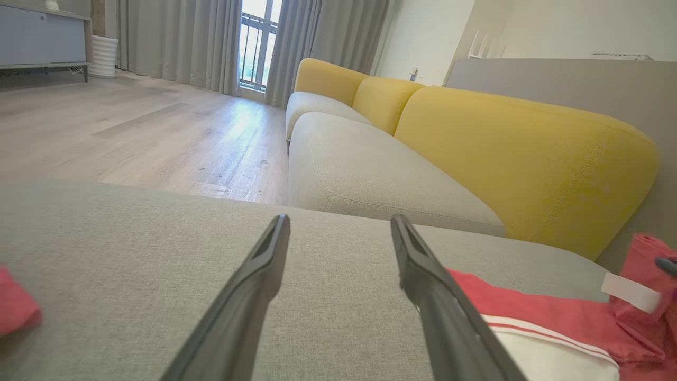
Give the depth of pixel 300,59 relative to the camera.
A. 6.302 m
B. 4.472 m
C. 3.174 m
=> C
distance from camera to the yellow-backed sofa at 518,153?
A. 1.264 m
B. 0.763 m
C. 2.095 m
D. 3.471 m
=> B
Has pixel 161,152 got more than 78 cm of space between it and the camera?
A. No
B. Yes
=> B
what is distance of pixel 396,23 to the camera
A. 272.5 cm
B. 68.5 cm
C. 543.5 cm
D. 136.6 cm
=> A
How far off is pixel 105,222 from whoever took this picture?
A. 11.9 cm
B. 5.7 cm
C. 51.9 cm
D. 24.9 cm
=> D
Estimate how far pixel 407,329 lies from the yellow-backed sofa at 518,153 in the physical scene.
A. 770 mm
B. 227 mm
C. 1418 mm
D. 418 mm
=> A
